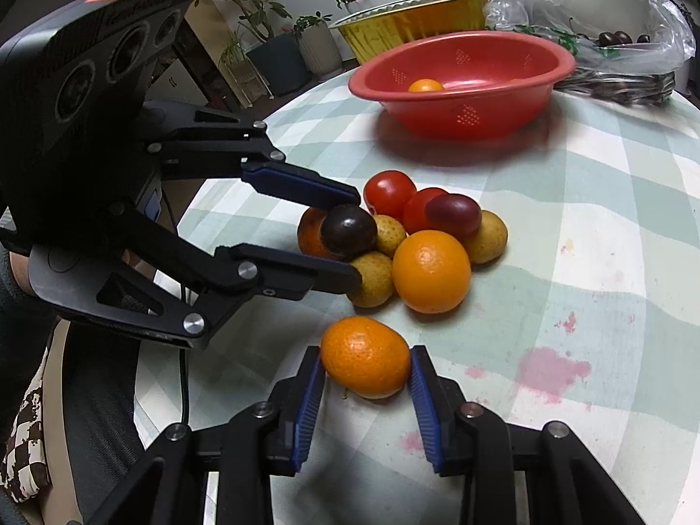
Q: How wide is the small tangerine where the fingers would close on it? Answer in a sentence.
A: Measured across, the small tangerine comes to 3.6 centimeters.
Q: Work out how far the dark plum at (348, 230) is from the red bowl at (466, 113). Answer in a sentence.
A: The red bowl lies at a distance from the dark plum of about 11.8 centimeters.
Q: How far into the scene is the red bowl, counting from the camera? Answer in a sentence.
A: The distance from the camera to the red bowl is 16.5 centimeters.
